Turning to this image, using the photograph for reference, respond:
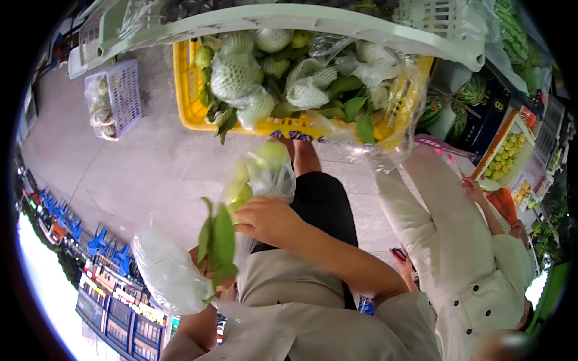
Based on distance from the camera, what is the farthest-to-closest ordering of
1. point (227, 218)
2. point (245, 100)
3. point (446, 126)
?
1. point (446, 126)
2. point (245, 100)
3. point (227, 218)

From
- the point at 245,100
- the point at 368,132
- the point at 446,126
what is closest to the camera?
the point at 245,100

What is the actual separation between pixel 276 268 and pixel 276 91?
463 millimetres

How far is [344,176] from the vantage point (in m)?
1.330

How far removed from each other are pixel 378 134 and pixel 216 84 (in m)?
0.444

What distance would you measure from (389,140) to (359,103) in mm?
129

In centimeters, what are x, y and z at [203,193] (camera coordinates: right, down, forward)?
(-78.4, 10.1, 141.6)

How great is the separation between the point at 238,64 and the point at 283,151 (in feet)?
0.743

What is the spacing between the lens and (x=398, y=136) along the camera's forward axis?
430mm

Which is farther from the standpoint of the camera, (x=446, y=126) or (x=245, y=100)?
(x=446, y=126)

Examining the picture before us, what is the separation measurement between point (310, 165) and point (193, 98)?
0.525 m

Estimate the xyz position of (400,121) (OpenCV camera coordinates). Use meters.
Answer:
(0.268, -0.155, 0.412)

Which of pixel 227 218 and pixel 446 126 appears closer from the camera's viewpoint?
pixel 227 218

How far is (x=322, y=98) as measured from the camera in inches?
16.83

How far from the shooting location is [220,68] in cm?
29.6

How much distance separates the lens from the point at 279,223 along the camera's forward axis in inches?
13.54

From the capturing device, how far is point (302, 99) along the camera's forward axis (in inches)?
16.30

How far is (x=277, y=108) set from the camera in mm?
458

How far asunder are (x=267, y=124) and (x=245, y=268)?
38.5 cm

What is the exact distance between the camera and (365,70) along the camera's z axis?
1.307 feet

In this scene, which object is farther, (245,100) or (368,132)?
(368,132)

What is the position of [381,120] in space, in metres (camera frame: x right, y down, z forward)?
(0.264, -0.191, 0.516)

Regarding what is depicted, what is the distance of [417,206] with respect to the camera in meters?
0.628
